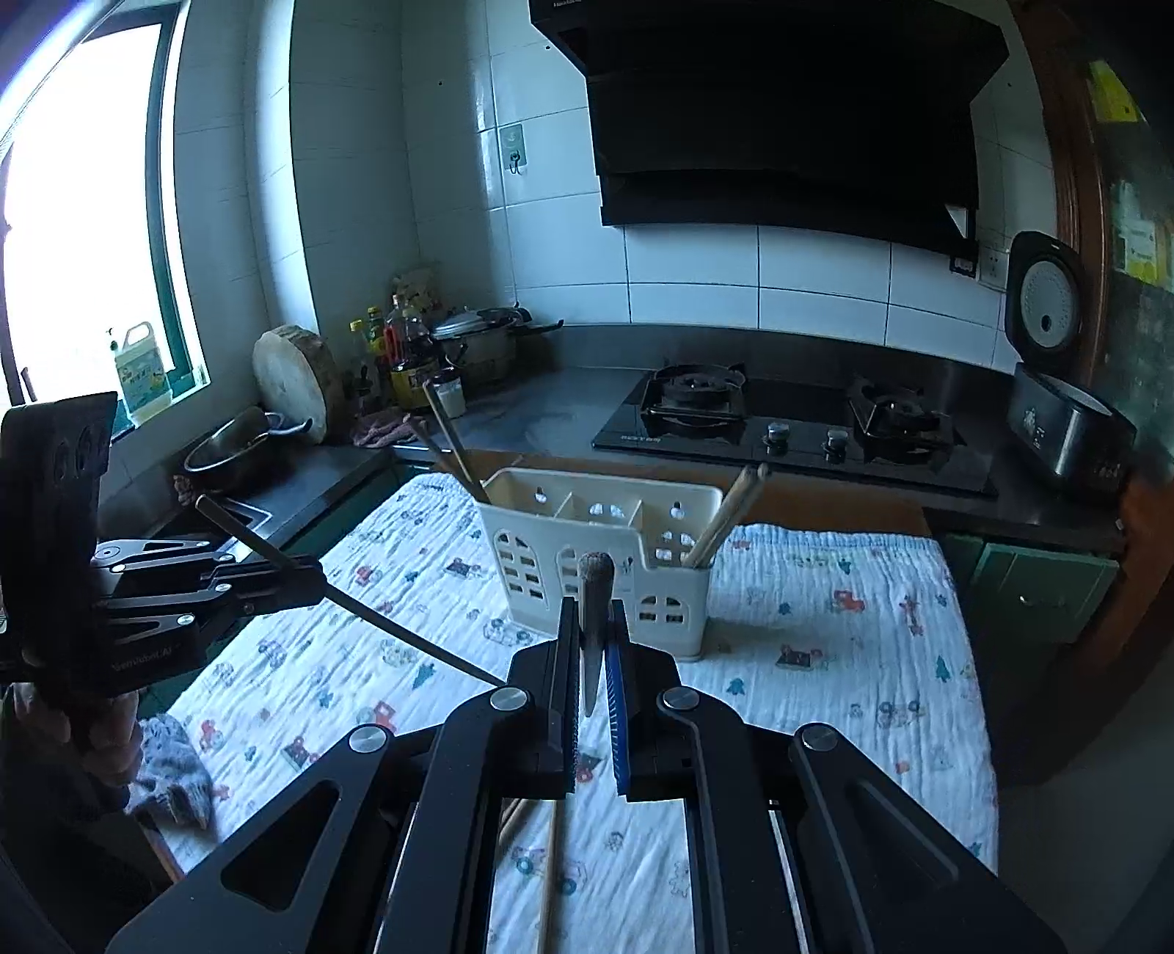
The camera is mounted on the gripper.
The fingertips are 22.7 cm off the table.
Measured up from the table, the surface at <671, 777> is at 25.5 cm.
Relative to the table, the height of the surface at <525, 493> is 12.2 cm.
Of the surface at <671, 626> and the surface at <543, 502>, the surface at <543, 502> is higher.
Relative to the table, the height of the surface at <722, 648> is 0.0 cm.
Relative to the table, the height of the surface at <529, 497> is 11.7 cm.
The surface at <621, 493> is 13.1 cm above the table.
